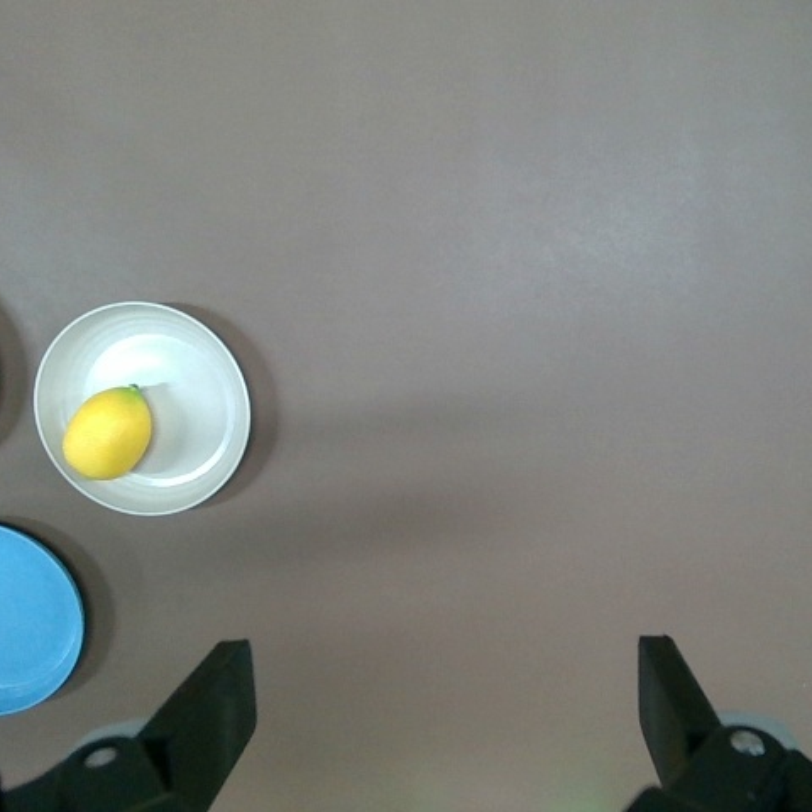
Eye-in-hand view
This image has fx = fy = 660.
I'm curious how wide the pale plate at (151, 345) is. My estimate is 200 mm.
So how far away from us is the lemon in this picture? I'd say 550 mm.
